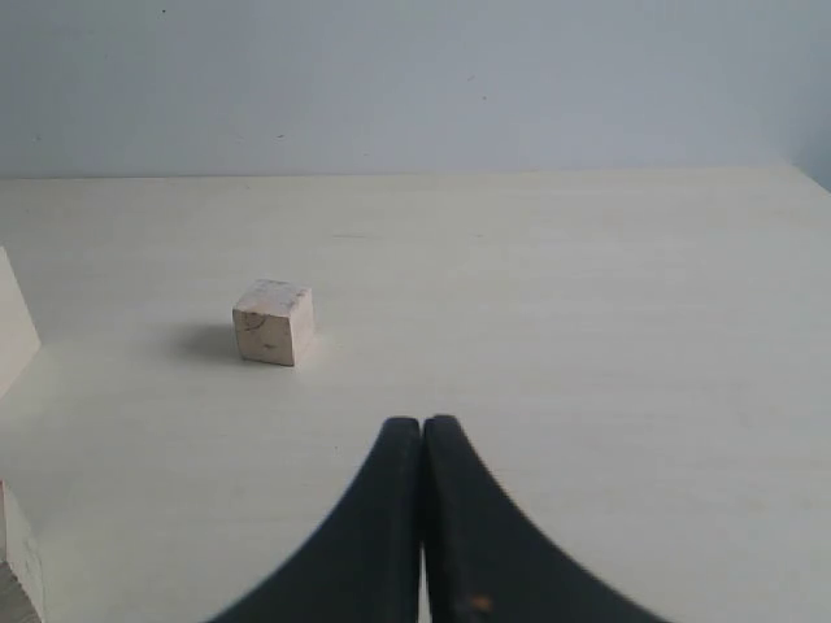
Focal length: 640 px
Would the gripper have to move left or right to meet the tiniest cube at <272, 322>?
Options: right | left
left
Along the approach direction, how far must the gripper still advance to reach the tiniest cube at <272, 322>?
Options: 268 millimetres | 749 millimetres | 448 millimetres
268 millimetres
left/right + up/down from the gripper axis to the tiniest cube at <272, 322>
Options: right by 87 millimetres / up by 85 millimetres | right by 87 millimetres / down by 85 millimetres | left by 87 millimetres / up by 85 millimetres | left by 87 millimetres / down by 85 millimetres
left by 87 millimetres / down by 85 millimetres
